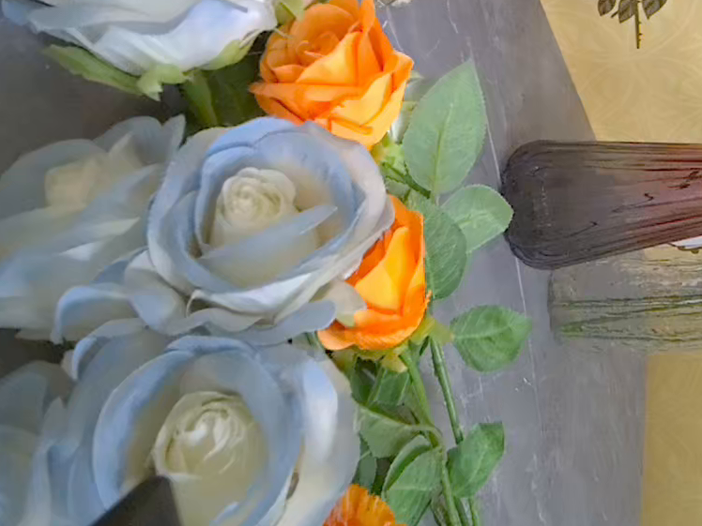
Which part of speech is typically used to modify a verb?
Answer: An adverb.
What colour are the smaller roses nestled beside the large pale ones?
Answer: Bright orange.
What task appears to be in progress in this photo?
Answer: The task appears to involve handling or arranging flowers.
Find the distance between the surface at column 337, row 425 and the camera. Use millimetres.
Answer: 190
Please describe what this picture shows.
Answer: The picture, which appears turned on its side, shows several roses with green leaves in front of a grey surface, with a dark ribbed vessel and a clear glass one nearby.
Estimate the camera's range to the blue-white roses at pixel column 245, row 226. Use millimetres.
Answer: 195
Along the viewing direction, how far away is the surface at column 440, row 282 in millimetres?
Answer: 304
